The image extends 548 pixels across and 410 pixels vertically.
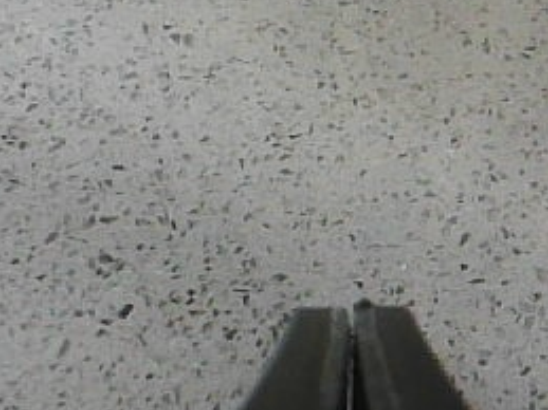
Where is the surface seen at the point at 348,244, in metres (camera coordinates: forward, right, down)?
(0.248, 0.018, 0.009)

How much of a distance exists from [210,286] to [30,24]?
9.3 cm

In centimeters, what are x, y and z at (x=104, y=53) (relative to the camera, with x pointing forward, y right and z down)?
(27.8, -4.5, -4.0)

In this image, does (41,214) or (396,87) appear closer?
(41,214)

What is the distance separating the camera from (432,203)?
0.836 ft

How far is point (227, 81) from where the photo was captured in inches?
10.76

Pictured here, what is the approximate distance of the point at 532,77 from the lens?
276 millimetres

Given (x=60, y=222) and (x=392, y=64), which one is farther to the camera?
(x=392, y=64)

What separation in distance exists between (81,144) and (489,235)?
0.103 meters

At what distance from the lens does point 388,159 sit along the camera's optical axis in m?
0.261

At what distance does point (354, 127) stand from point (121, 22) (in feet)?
0.232

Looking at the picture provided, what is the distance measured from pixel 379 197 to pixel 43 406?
91mm

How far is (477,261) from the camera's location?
0.246m

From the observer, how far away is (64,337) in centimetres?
23.6

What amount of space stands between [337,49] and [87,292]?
94mm

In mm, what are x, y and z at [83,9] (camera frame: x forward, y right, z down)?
(285, -52, -53)

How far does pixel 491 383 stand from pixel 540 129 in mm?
73

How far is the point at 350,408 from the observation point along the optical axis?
0.098m

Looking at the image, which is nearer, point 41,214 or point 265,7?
point 41,214

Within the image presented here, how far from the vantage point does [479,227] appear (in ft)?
0.824

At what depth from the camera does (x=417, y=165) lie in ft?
0.854
